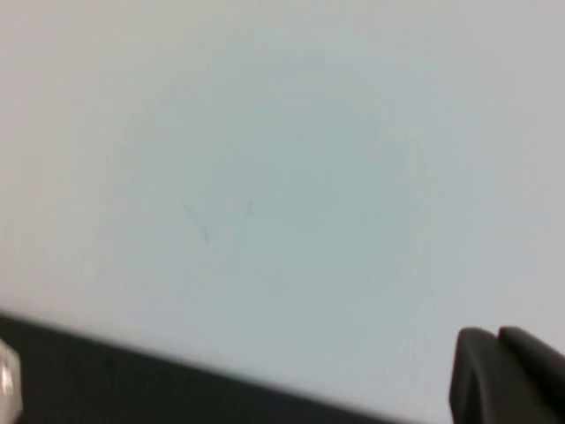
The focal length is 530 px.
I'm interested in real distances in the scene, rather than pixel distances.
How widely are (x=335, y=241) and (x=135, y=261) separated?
215 mm

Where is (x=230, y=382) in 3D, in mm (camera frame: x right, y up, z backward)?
(-48, -180, -585)

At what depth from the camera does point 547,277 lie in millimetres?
528

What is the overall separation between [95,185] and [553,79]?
0.45 m

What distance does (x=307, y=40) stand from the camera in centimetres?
48.2

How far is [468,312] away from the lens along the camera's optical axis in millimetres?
549

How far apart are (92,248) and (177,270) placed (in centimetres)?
9.4

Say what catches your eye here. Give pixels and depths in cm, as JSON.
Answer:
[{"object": "white wall", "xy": [283, 176], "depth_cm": 52.2}]

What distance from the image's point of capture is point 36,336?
0.54m

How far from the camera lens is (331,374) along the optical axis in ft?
1.95

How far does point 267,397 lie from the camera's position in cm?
58.4

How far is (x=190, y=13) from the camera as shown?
1.596ft

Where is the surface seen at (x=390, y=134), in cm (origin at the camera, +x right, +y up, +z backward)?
(10.9, 7.8, -49.9)

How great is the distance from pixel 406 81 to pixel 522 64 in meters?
0.10

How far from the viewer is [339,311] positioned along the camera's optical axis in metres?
0.56
